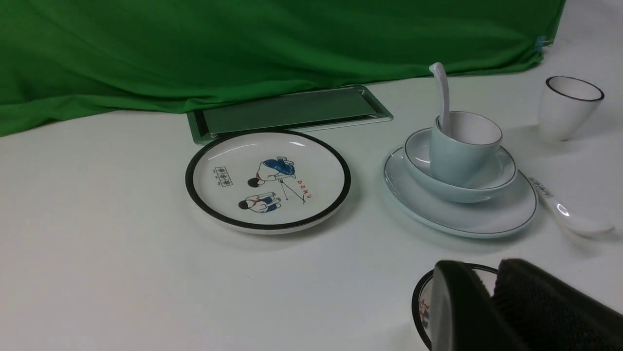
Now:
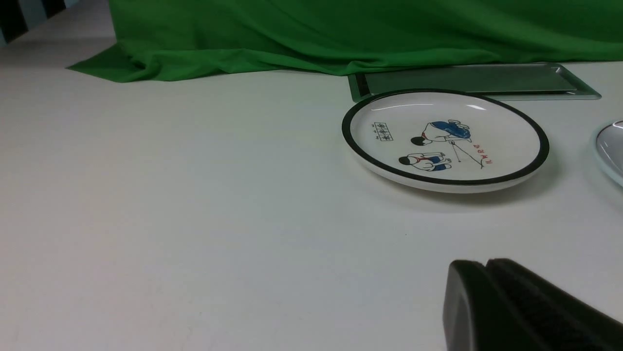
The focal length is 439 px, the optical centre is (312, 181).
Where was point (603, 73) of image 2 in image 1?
[396, 93]
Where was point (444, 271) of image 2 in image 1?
[278, 305]
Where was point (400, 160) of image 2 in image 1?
[239, 204]
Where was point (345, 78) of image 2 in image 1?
[184, 115]
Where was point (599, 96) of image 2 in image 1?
[392, 117]
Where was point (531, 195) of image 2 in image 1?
[340, 222]
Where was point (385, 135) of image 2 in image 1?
[226, 180]
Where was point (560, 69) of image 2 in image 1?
[365, 92]
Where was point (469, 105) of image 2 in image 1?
[291, 142]
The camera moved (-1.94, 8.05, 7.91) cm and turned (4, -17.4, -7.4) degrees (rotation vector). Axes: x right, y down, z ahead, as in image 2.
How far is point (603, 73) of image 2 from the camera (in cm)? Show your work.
Match in image 1: (396, 93)
Lens distortion: small
Without the rotation = (396, 93) rotated by (-4, 17.4, 7.4) degrees = (556, 138)
Shift in y = 138 − 73 = 65 px
Pixels from centre = 138 − 181 = -43 px
Depth = (focal length × move down − pixels from centre × move ahead) / shift = (439 × 8.05 − (-43) × 7.91) / 65 = (3533.95 − (-340.13)) / 65 = 3874.08 / 65 = 59.6 cm
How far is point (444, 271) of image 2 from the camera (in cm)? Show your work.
Match in image 1: (278, 305)
Lens distortion: small
Without the rotation = (278, 305) rotated by (-4, 17.4, 7.4) degrees = (395, 345)
Shift in y = 345 − 271 = 74 px
Pixels from centre = 345 − 181 = 164 px
Depth = (focal length × move down − pixels from centre × move ahead) / shift = (439 × 8.05 − 164 × 7.91) / 74 = (3533.95 − 1297.24) / 74 = 2236.71 / 74 = 30.2 cm
